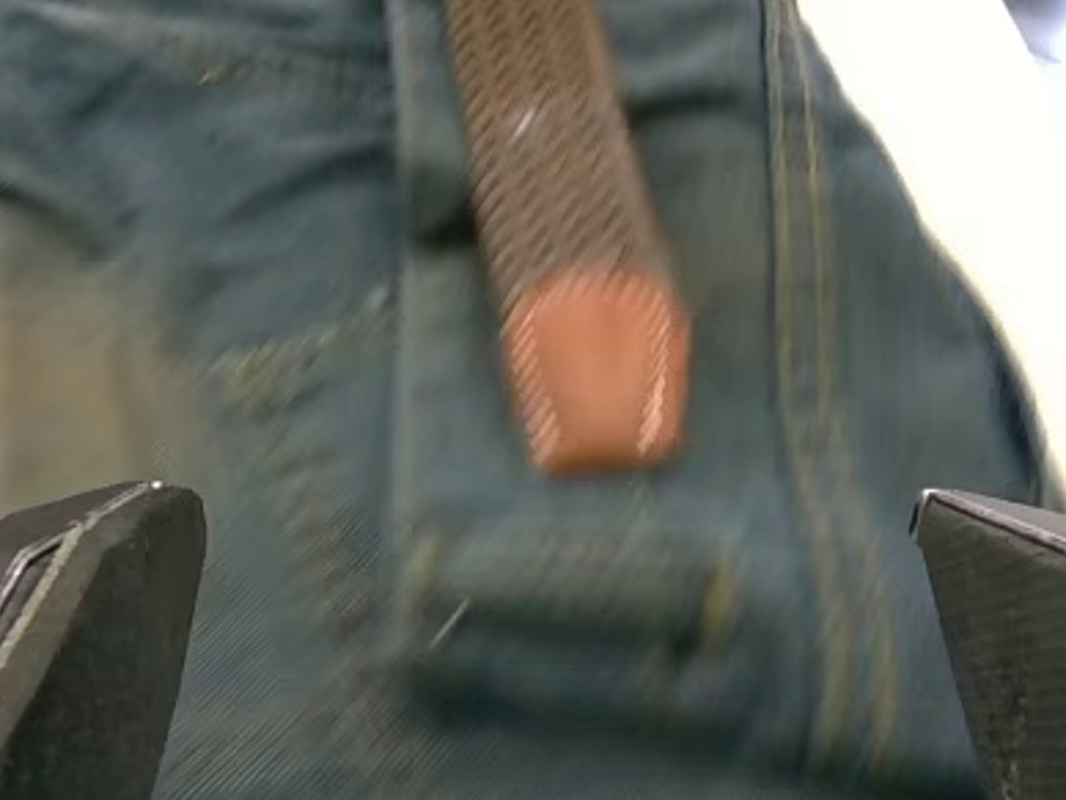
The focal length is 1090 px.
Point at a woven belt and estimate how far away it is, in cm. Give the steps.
Pixel: (594, 323)
Opposite edges: (476, 216), (640, 181)
Apparent size = √((640 - 476)² + (216 - 181)²) = 168 px
True size ≈ 3.2 cm
Distance from the camera = focal length · true size / apparent size = 1090 · 3.2 / 168 = 20.8 cm
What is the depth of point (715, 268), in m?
0.221
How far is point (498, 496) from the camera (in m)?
0.186
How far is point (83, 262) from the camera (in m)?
0.203
